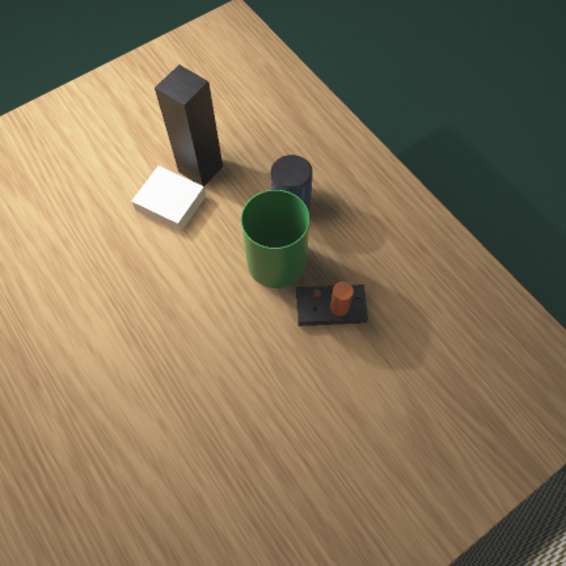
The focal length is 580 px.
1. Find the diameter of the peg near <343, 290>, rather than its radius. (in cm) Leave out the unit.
3.3
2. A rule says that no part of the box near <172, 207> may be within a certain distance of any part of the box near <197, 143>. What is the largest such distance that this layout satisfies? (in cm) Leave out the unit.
1.4
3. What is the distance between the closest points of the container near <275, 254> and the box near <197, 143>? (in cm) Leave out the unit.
16.1
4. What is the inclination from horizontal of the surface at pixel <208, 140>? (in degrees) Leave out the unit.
90
